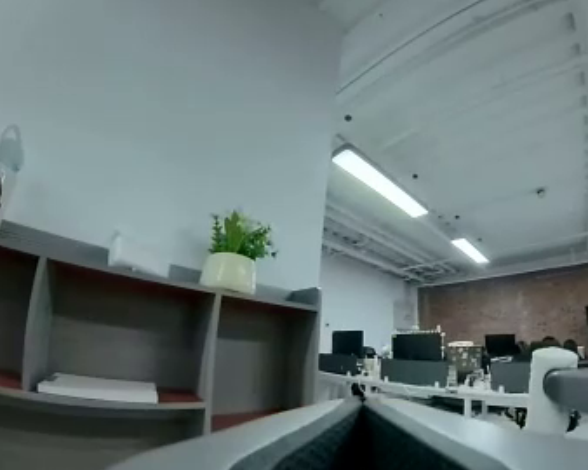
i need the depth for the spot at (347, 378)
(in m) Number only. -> 2.69
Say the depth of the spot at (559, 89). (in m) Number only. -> 1.15
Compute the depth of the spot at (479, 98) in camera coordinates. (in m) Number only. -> 1.43
